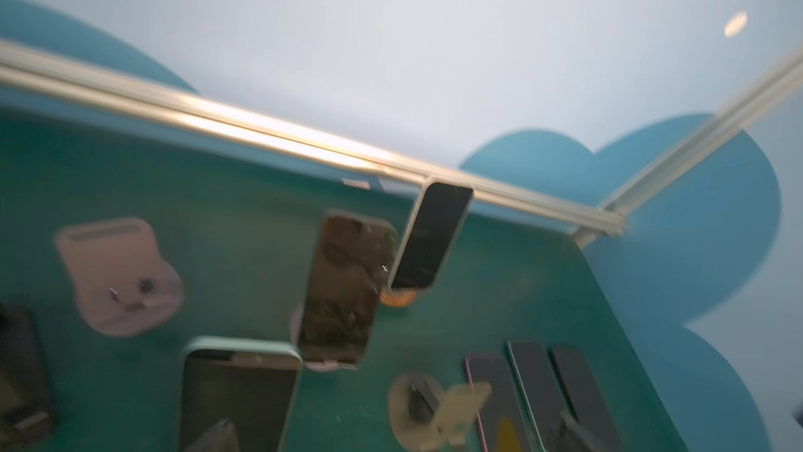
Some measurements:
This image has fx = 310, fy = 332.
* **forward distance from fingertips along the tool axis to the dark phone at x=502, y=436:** 7.4 inches.
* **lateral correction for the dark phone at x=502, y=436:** 5.6 inches to the right.
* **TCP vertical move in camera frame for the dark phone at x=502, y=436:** Down.
